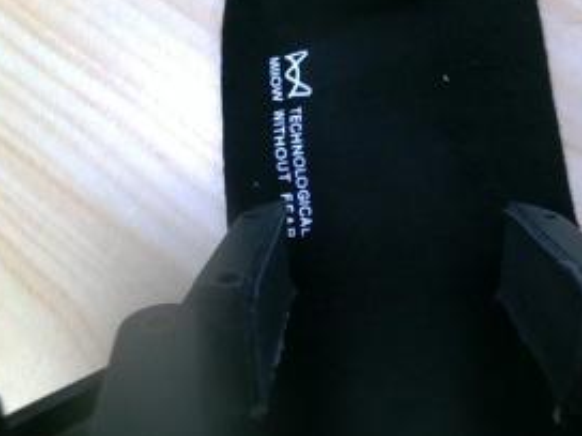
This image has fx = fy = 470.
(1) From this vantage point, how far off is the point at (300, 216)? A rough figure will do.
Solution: 98mm
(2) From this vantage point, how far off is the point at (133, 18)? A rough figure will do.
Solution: 134mm
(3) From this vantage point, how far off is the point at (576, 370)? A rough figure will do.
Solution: 65mm
